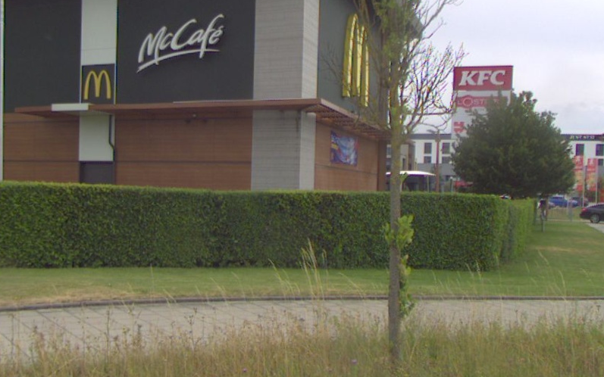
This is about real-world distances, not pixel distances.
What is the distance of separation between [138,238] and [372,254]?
5.20m

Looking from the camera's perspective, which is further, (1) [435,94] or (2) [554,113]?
(2) [554,113]

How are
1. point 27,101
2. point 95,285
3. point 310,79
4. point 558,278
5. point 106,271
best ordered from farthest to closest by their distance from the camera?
1. point 27,101
2. point 310,79
3. point 558,278
4. point 106,271
5. point 95,285

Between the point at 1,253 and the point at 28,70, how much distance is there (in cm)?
1339

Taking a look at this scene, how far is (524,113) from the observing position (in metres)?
37.4

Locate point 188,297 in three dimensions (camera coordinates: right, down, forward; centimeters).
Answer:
(-158, 147, 1030)

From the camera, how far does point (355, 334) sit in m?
7.40

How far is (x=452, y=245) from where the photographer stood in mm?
17508

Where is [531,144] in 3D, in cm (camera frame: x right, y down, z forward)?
(1013, -188, 3595)

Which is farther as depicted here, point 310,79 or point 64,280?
point 310,79

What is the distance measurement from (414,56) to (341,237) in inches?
382

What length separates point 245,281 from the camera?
40.3 feet

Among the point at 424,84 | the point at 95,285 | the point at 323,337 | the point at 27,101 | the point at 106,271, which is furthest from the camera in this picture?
the point at 27,101

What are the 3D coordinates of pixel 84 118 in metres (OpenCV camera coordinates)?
(-7.28, -2.29, 24.59)

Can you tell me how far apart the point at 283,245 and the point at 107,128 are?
10791 mm

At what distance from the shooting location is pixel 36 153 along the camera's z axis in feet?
82.7

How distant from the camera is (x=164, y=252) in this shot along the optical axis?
1498 centimetres

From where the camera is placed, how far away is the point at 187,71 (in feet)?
77.2

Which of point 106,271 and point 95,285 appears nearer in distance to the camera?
point 95,285

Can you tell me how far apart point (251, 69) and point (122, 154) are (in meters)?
5.10

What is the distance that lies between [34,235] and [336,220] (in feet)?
20.8

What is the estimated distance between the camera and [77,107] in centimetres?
2294

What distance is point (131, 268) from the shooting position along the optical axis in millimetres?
13996
